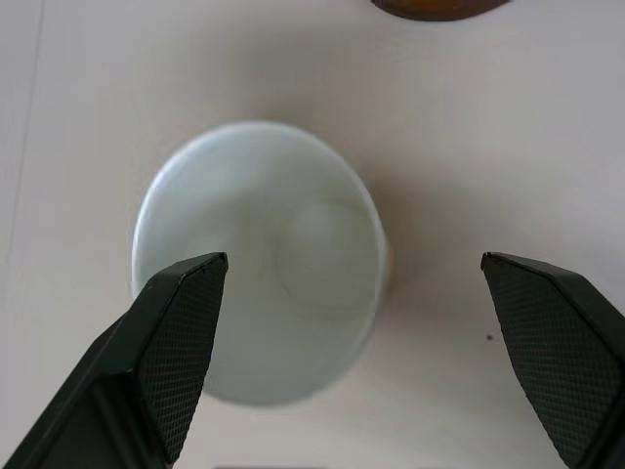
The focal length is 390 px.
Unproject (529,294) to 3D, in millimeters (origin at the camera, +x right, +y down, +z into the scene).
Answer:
(46, 12, 82)

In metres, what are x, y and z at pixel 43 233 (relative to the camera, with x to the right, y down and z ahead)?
(-0.181, -0.002, 0.255)

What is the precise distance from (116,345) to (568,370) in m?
0.079

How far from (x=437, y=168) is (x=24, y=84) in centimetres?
27.8

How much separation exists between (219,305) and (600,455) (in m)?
0.081

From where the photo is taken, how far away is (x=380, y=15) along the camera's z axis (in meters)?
0.173

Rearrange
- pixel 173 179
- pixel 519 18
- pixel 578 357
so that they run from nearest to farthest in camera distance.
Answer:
1. pixel 578 357
2. pixel 173 179
3. pixel 519 18

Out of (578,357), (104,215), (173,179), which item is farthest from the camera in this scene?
(104,215)

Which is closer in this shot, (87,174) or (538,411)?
(538,411)

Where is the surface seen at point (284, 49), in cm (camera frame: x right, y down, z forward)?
(-1.4, -9.1, 18.6)

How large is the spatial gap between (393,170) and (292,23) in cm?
8.8

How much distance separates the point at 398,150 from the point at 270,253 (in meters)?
0.073

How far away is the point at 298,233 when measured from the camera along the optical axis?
0.174 m

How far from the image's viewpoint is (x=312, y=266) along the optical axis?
171 mm

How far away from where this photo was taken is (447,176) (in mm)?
162

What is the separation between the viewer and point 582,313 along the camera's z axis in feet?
0.218

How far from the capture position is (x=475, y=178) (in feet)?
0.520

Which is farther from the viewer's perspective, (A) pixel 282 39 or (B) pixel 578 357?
(A) pixel 282 39

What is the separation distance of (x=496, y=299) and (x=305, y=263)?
0.090 metres

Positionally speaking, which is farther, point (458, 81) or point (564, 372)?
point (458, 81)

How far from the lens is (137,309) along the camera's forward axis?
0.068 meters

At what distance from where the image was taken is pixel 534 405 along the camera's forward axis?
8.0 cm

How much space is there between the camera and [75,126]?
0.795 ft
